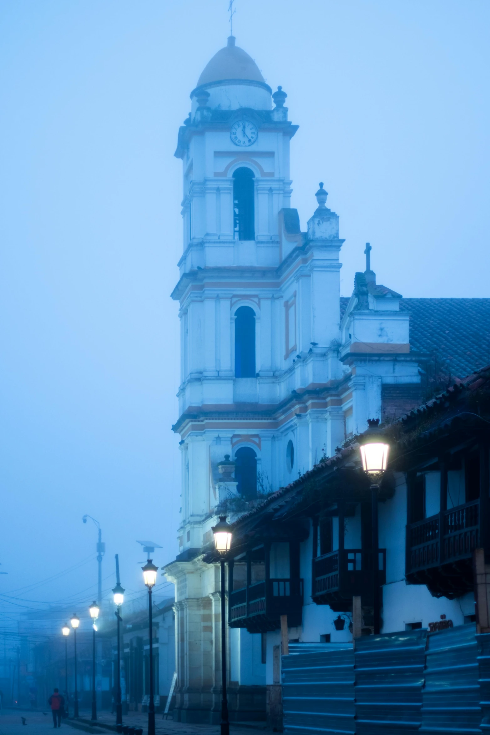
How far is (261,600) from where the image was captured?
28141mm

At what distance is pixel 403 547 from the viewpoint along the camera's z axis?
2036cm

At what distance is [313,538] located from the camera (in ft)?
83.1

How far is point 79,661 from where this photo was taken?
73625mm

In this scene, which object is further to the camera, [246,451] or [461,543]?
[246,451]

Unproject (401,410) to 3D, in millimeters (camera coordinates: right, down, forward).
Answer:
(4217, 1160, 33438)

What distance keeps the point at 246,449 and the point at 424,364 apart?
11540 mm

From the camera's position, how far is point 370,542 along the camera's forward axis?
72.7 feet

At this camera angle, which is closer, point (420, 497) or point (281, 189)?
point (420, 497)

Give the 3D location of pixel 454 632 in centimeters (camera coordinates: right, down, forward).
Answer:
(195, 247, 1155)

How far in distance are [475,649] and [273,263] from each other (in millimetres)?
33348

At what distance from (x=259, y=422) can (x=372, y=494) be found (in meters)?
27.9

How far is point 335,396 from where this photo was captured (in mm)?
37656

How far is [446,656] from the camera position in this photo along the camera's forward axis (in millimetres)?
11656

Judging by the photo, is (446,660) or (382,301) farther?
(382,301)

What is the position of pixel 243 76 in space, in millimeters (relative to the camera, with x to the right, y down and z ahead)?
(-57, -10557, 45031)

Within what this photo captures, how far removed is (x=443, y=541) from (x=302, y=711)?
3.02 meters

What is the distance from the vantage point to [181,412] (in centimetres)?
4562

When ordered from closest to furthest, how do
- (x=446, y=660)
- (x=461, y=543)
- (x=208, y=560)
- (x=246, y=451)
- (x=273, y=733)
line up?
(x=446, y=660) < (x=461, y=543) < (x=273, y=733) < (x=208, y=560) < (x=246, y=451)

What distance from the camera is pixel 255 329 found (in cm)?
4369

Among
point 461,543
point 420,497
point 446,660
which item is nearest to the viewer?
point 446,660

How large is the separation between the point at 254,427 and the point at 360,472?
22870mm

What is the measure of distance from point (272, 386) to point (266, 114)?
9818mm
